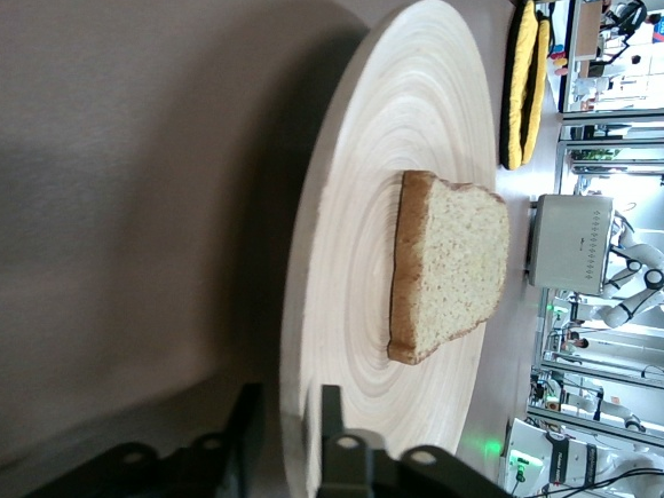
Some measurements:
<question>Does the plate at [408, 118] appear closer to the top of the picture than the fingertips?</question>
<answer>Yes.</answer>
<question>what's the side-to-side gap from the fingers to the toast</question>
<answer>Right by 4.0 in.</answer>
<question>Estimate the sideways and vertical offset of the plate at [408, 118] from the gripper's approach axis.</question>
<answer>Right by 2.3 in, up by 5.2 in.</answer>
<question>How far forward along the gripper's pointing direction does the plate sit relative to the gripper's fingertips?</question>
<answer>3.6 in.</answer>
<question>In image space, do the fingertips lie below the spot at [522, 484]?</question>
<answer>No.</answer>
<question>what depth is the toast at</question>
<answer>11.8 in.</answer>
